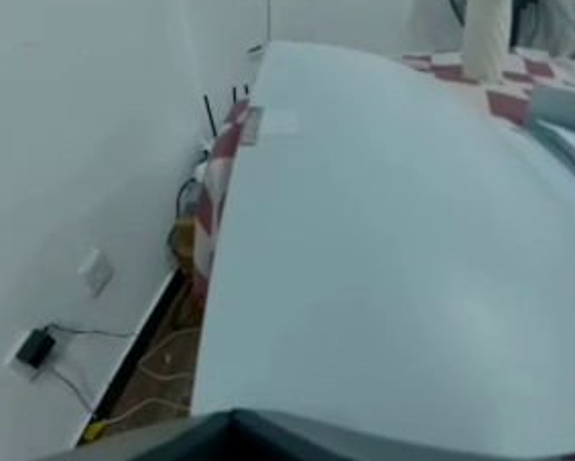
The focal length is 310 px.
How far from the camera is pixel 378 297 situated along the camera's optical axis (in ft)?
0.421

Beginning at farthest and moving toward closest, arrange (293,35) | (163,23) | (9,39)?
(293,35) > (163,23) > (9,39)

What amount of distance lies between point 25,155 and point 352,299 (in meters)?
0.636

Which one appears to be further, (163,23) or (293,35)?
(293,35)

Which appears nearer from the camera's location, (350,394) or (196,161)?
(350,394)

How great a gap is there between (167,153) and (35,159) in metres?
0.497

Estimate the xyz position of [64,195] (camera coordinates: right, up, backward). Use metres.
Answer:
(-0.479, 0.086, -0.554)

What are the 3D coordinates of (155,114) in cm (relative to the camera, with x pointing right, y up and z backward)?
(-39.2, 36.7, -86.2)

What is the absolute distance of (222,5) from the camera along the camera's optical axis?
3.533 feet

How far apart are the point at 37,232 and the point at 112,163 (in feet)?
0.929

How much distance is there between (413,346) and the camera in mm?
120

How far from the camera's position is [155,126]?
866 mm

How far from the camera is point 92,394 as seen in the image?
0.645 meters

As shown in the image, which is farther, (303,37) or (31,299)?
(303,37)

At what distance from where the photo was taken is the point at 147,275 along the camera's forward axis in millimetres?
886

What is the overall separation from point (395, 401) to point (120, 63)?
2.959 ft

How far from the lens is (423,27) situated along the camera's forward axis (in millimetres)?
1413

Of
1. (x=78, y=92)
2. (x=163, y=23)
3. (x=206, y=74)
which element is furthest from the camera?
(x=206, y=74)

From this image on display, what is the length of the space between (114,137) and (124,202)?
17.9cm

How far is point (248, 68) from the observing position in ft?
4.470

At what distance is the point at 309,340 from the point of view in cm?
11.8

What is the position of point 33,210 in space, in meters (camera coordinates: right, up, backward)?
(-0.496, 0.052, -0.478)

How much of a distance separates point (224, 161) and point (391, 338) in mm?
195
